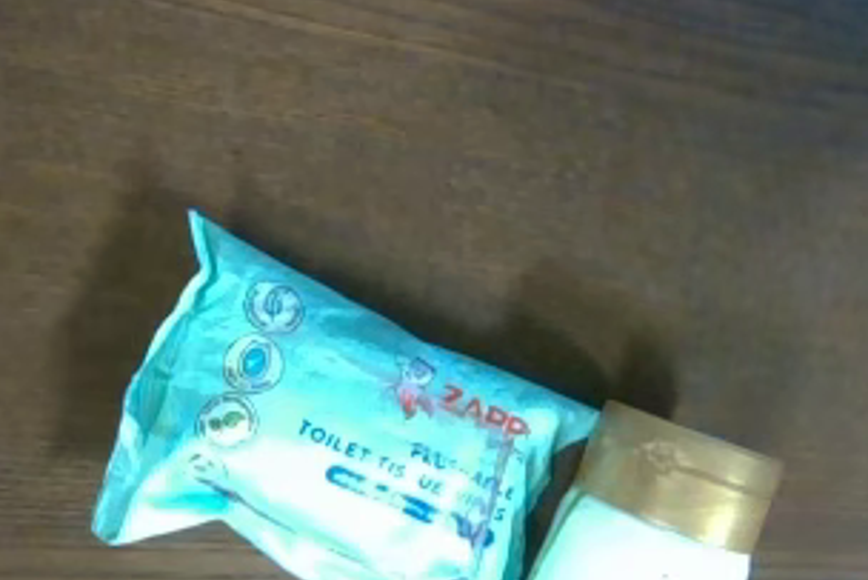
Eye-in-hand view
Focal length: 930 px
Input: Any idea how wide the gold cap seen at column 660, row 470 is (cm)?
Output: about 2.4 cm
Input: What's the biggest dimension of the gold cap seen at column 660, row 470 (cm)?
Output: about 4.6 cm
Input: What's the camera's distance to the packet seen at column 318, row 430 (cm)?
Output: about 22.0 cm
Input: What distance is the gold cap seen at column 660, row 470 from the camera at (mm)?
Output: about 229 mm
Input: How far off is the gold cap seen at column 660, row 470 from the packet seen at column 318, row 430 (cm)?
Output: about 8.6 cm
